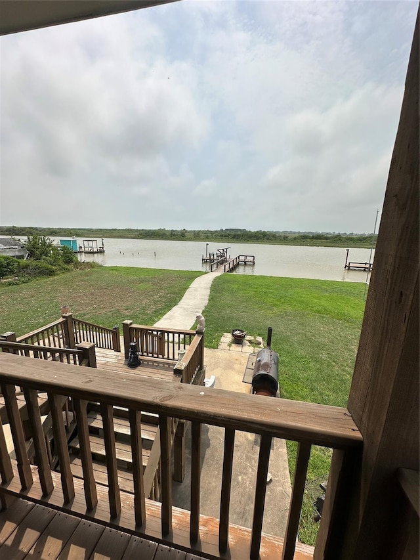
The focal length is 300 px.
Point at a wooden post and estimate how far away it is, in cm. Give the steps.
Position in the image: (165, 474)
Edges: (164, 416), (167, 534)
Apparent span = sqrt((167 - 164)**2 + (534 - 416)**2) = 118 px
Actual span ~ 71.1 cm
Depth = focal length * actual span / apparent span = 300 * 71.1 / 118 = 180.8 cm
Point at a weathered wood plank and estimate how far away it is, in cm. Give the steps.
Position in the image: (226, 488)
Edges: (222, 551), (229, 428)
Apparent span = sqrt((229 - 222)**2 + (551 - 428)**2) = 123 px
Actual span ~ 72.2 cm
Depth = focal length * actual span / apparent span = 300 * 72.2 / 123 = 176.1 cm
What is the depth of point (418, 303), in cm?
134.5
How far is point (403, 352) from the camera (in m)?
1.381
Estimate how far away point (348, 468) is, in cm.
155.2
